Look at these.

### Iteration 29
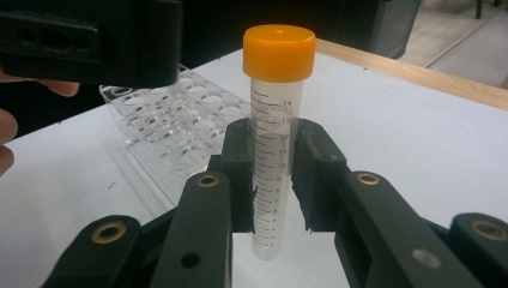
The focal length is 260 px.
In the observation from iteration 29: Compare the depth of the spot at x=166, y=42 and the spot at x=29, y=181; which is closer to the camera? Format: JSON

{"estimate": "spot at x=166, y=42"}

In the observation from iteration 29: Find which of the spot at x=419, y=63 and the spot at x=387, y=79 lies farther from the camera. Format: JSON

{"estimate": "spot at x=419, y=63"}


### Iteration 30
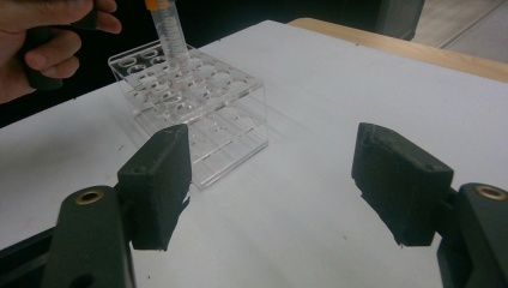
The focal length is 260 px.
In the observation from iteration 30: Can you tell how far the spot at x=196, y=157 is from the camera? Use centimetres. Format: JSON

{"estimate_cm": 25.2}


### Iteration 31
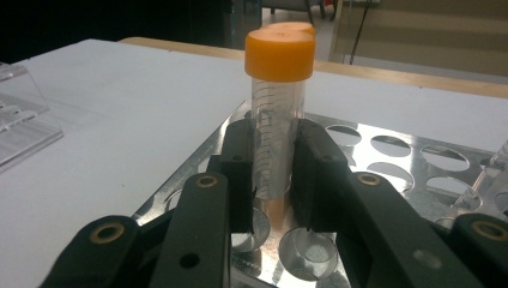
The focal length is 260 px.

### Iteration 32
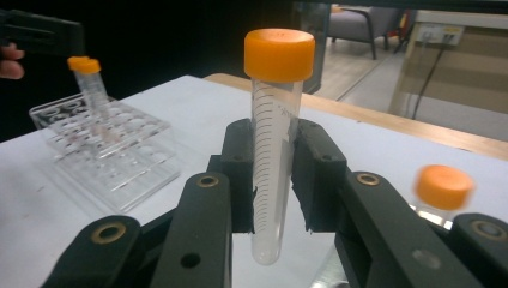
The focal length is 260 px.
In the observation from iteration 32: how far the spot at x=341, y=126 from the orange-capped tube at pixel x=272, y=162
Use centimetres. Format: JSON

{"estimate_cm": 34.9}

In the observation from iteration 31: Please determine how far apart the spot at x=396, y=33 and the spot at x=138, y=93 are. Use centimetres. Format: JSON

{"estimate_cm": 137.2}

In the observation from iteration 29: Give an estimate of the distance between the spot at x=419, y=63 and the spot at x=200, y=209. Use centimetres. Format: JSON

{"estimate_cm": 231.7}

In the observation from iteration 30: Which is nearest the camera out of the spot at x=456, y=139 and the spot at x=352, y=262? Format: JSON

{"estimate": "spot at x=352, y=262"}

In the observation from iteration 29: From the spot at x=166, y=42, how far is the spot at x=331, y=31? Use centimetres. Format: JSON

{"estimate_cm": 141.1}

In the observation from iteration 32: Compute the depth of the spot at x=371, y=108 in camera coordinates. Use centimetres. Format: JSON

{"estimate_cm": 204.3}

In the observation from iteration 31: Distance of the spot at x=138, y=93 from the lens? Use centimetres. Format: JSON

{"estimate_cm": 33.6}

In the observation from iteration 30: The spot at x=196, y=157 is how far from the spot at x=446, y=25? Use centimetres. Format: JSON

{"estimate_cm": 266.4}

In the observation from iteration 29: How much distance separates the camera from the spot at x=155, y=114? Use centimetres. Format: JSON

{"estimate_cm": 20.5}

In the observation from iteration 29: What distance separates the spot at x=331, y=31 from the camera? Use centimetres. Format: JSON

{"estimate_cm": 130.3}

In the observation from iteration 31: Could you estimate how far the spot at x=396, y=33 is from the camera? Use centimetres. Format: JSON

{"estimate_cm": 129.0}

